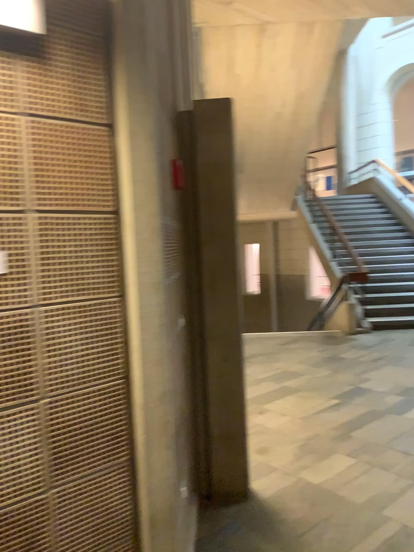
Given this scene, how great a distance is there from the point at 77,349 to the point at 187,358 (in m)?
1.38

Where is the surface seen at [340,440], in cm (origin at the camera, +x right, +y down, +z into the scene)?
(97, 120, 333)

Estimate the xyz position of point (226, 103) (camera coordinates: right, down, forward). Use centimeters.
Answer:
(10, -96, 257)

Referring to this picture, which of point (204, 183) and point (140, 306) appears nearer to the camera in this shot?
point (140, 306)

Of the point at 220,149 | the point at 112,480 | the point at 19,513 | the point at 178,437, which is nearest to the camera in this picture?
the point at 19,513

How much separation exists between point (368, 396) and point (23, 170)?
3832 millimetres

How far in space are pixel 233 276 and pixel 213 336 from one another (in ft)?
1.17

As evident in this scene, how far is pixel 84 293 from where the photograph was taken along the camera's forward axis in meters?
1.32

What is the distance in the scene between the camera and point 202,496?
104 inches

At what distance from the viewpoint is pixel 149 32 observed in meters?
1.86

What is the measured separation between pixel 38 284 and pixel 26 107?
468mm

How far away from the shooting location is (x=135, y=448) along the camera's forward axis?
4.71ft

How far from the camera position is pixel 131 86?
4.51 feet

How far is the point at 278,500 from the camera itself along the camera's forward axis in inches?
102

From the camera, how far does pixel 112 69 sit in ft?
4.50

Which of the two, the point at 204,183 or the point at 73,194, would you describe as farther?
the point at 204,183

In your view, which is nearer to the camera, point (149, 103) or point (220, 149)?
point (149, 103)

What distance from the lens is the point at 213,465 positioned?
2627 mm

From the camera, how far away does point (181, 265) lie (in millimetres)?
2594

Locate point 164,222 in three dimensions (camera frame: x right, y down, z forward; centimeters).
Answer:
(-21, -25, 222)

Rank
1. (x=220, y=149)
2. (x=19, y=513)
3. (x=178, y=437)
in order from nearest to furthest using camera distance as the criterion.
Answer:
(x=19, y=513) → (x=178, y=437) → (x=220, y=149)

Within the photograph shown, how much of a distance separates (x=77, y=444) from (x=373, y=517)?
5.95ft

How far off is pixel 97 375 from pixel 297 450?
2275 millimetres
